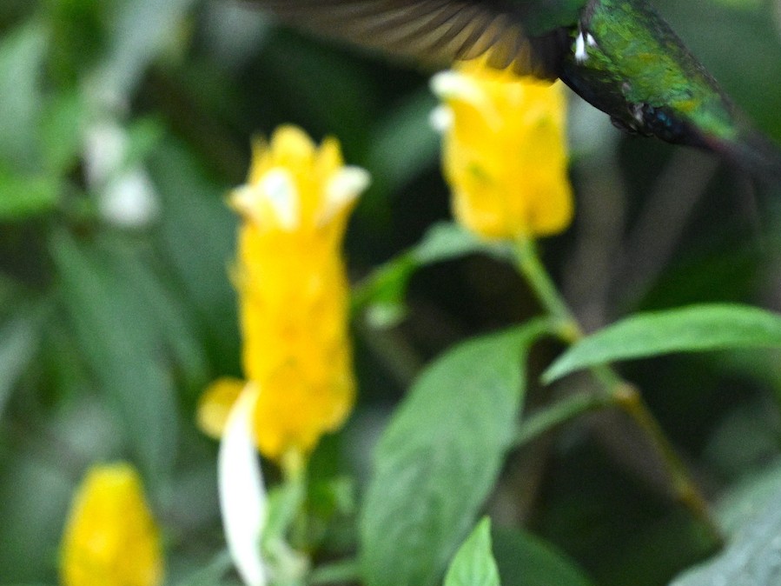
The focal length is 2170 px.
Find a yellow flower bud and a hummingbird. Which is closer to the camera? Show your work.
Yellow flower bud: pixel (292, 295), depth ≈ 47.5 cm
Hummingbird: pixel (527, 9), depth ≈ 34.8 cm
Depths: 34.8 < 47.5
Closer to the camera: hummingbird
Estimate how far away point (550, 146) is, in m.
0.467
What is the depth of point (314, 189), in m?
0.475
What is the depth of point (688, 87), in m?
0.356
